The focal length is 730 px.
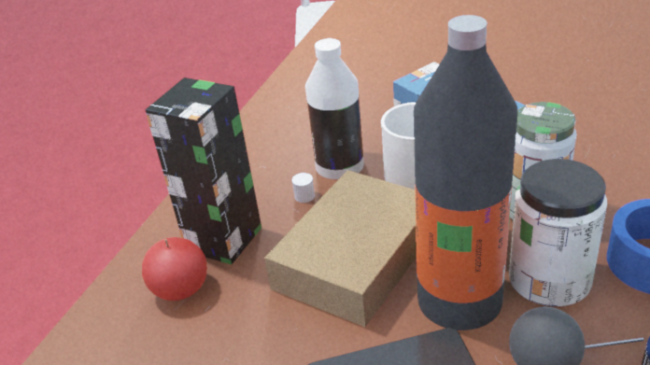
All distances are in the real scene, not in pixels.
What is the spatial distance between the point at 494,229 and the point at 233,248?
0.314 metres

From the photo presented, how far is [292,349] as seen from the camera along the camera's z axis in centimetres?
72.8

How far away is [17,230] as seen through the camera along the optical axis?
237.2 cm

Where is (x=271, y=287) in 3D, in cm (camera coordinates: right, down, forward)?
(-5.9, 11.4, 79.5)

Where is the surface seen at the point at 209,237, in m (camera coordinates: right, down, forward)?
(-0.130, 0.062, 0.824)

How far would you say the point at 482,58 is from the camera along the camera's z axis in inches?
22.87

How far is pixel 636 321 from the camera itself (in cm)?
71.5

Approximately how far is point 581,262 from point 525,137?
0.489 ft

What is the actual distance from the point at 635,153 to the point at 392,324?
0.423 meters

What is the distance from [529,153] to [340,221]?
8.54 inches

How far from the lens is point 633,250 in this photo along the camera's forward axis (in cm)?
72.7

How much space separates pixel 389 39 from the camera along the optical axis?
4.121ft

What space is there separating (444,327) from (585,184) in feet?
0.646

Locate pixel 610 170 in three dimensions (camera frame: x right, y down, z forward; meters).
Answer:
(0.358, -0.015, 0.910)

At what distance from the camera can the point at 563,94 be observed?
1.062 meters

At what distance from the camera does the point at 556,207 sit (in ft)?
2.177

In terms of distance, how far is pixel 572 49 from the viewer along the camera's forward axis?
1.169m
